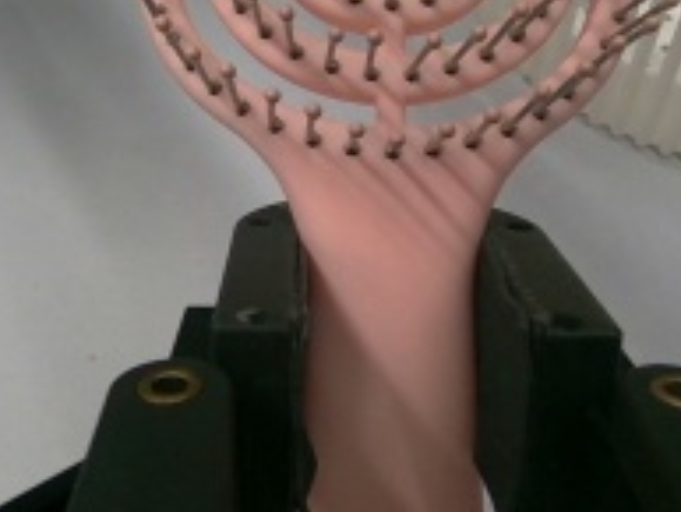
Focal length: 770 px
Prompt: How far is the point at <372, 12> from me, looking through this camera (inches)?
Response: 3.1 in.

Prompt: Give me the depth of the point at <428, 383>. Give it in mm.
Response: 78 mm.

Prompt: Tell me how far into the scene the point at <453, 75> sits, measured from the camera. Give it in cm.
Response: 8.0 cm.

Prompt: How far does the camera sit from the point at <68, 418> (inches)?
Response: 7.6 in.

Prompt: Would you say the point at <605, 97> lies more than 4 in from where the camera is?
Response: Yes.

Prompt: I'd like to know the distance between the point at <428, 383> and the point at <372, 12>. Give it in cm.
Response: 3.8 cm.

